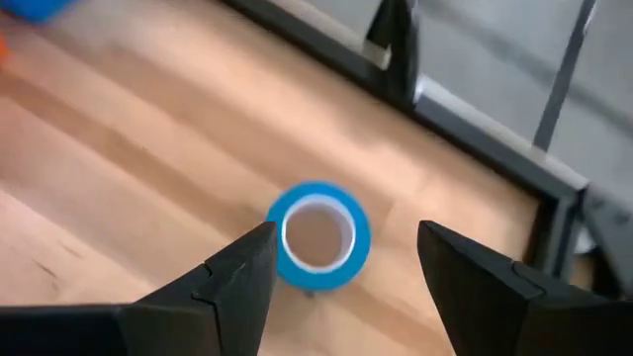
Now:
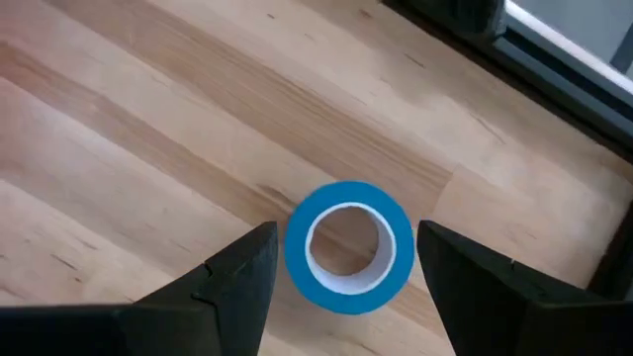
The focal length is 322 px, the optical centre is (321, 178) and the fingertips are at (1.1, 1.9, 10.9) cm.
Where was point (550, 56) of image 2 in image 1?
[457, 118]
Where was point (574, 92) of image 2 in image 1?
[478, 143]
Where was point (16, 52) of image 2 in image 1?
[42, 92]
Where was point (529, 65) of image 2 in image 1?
[443, 123]
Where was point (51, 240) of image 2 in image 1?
[38, 248]
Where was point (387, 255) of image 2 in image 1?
[347, 247]
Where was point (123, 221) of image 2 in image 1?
[112, 231]
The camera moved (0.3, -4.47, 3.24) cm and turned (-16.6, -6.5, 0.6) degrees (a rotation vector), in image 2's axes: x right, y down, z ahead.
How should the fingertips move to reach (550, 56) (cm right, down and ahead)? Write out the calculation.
In image 1: (457, 118)
Lens distortion: small
Without the rotation = (457, 118) rotated by (16.6, 6.5, -0.6) degrees = (520, 3)
Disparity in y = 3 - 56 = -53 px
Pixels from centre = 3 - 178 = -175 px
Depth = (focal length * move down - pixels from centre * move ahead) / disparity = (322 * (-4.47) - (-175) * 3.24) / (-53) = (-1439.34 - (-567)) / (-53) = -872.34 / (-53) = 16.5 cm
Right of the camera: about 11.9 cm
Down from the camera: about -6.3 cm
From the fingertips = (right, down, depth) - fingertips = (11.9, -6.3, 16.5) - (1.1, 1.9, 10.9) = (10.8, -8.2, 5.6) cm
Would closing now pinch that exact spot? no
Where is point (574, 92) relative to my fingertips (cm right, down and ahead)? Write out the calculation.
In image 1: (478, 143)
Lens distortion: small
Without the rotation = (478, 143) rotated by (16.6, 6.5, -0.6) degrees = (541, 34)
Disparity in y = 34 - 92 = -58 px
Pixels from centre = 34 - 178 = -144 px
Depth = (focal length * move down - pixels from centre * move ahead) / disparity = (322 * (-4.47) - (-144) * 3.24) / (-58) = (-1439.34 - (-466.56)) / (-58) = -972.78 / (-58) = 16.8 cm
Right of the camera = (x - centre x) * depth / focal length = (574 - 321) * 16.8 / 322 = 13.2 cm
Down from the camera = (y - centre y) * depth / focal length = (92 - 178) * 16.8 / 322 = -4.5 cm
From the fingertips = (right, down, depth) - fingertips = (13.2, -4.5, 16.8) - (1.1, 1.9, 10.9) = (12.1, -6.4, 5.9) cm
Would closing now pinch that exact spot? no
